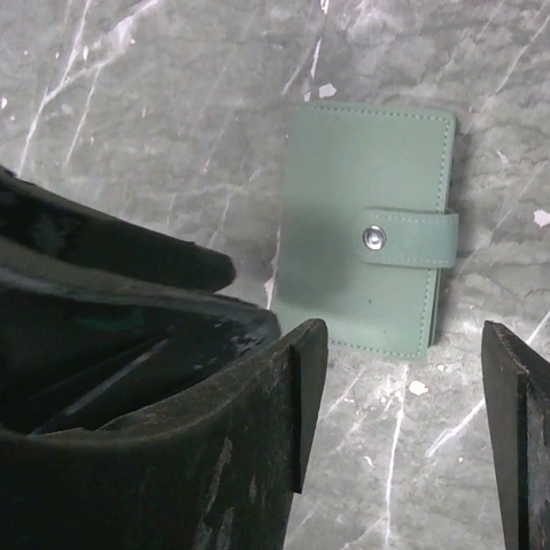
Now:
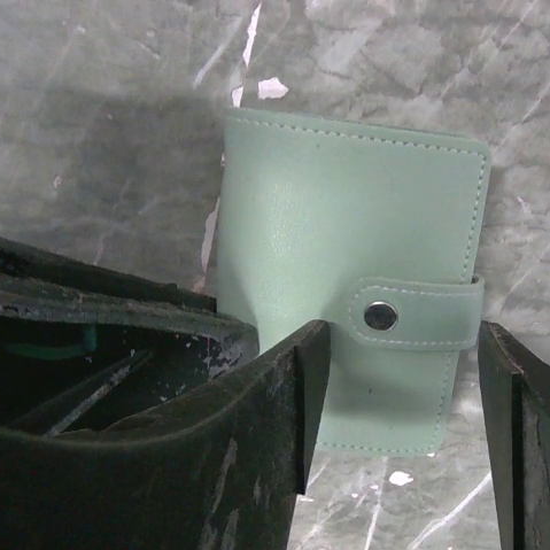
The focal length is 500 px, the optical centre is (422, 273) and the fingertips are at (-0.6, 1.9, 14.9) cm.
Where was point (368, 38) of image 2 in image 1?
[385, 49]
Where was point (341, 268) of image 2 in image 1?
[348, 204]
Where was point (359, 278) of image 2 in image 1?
[359, 210]
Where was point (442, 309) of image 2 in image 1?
[422, 232]
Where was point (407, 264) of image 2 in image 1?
[393, 198]
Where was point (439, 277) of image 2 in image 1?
[418, 207]
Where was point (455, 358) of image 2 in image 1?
[435, 276]
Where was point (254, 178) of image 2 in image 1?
[300, 146]
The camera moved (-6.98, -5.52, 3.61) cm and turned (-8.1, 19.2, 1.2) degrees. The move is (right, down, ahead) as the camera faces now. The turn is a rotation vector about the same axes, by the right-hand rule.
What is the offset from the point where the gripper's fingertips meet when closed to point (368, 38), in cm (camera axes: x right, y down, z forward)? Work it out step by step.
Same point in image 1: (385, 49)
Lens distortion: small
Corrected for the turn = (385, 49) rotated by (8.1, -19.2, -1.2) degrees = (187, -66)
Disparity in x = 187 - 368 = -181 px
Pixels from centre = 187 - 422 = -235 px
Depth = (focal length * move right - pixels from centre * move ahead) / disparity = (500 * (-6.98) - (-235) * 3.61) / (-181) = (-3490 - (-848.35)) / (-181) = -2641.65 / (-181) = 14.6 cm
Right of the camera = (x - centre x) * depth / focal length = (368 - 422) * 14.6 / 500 = -1.6 cm
Down from the camera = (y - centre y) * depth / focal length = (38 - 273) * 14.6 / 500 = -6.9 cm
From the fingertips = (right, down, depth) - fingertips = (-1.6, -6.9, 14.6) - (-0.6, 1.9, 14.9) = (-1.0, -8.8, -0.3) cm
Between the fingers? no
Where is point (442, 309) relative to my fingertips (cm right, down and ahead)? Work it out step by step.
Same point in image 1: (422, 232)
Lens distortion: small
Corrected for the turn = (422, 232) rotated by (8.1, -19.2, -1.2) degrees = (244, 156)
Disparity in x = 244 - 442 = -198 px
Pixels from centre = 244 - 422 = -178 px
Depth = (focal length * move right - pixels from centre * move ahead) / disparity = (500 * (-6.98) - (-178) * 3.61) / (-198) = (-3490 - (-642.58)) / (-198) = -2847.42 / (-198) = 14.4 cm
Right of the camera = (x - centre x) * depth / focal length = (442 - 422) * 14.4 / 500 = 0.6 cm
Down from the camera = (y - centre y) * depth / focal length = (309 - 273) * 14.4 / 500 = 1.0 cm
From the fingertips = (right, down, depth) - fingertips = (0.6, 1.0, 14.4) - (-0.6, 1.9, 14.9) = (1.2, -0.9, -0.5) cm
Between the fingers? yes
